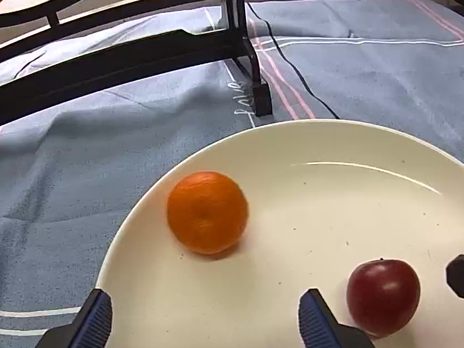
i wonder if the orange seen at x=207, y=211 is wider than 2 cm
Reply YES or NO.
YES

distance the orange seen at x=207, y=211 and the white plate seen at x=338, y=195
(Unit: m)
Somewhere around 0.10 m.

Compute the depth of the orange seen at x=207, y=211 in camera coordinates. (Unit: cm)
Estimated at 18 cm.

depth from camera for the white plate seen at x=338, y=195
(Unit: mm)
Depth: 218 mm.

